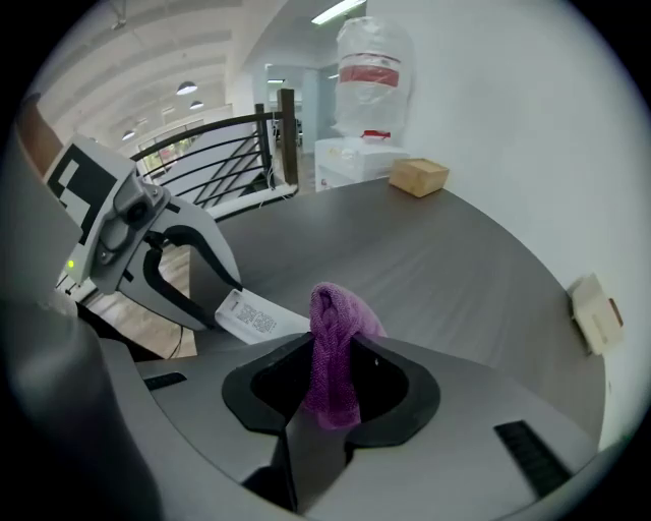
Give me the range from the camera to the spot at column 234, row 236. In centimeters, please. approximately 25.4 centimeters
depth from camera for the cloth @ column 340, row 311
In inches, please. approximately 4.1 inches
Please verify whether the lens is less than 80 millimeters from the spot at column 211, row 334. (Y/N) N
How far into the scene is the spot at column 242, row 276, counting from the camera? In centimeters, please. approximately 19.9 centimeters
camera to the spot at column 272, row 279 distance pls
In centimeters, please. approximately 19.9 centimeters
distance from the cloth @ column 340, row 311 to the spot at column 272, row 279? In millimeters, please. approximately 129 millimeters
